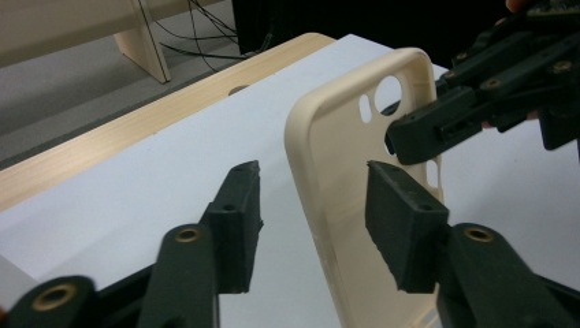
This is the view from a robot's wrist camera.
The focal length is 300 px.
distance camera the point at (567, 219)
Report lengths in cm.

28.1

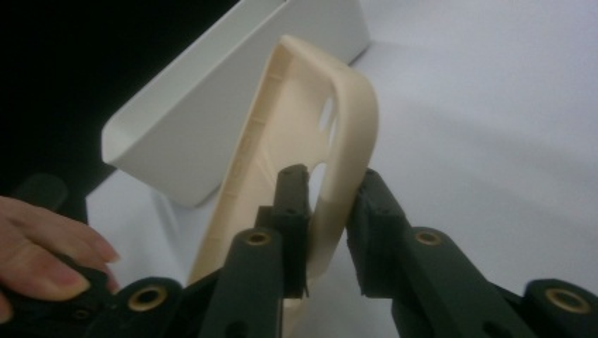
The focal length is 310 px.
distance camera the point at (148, 248)
Report lengths in cm.

31.0

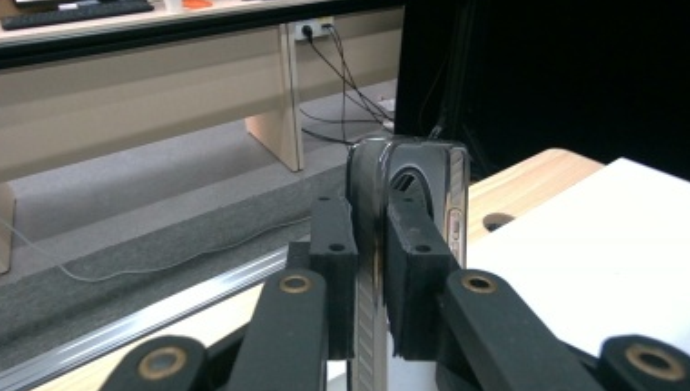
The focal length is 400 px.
distance camera the point at (229, 148)
Report lengths in cm.

209.5

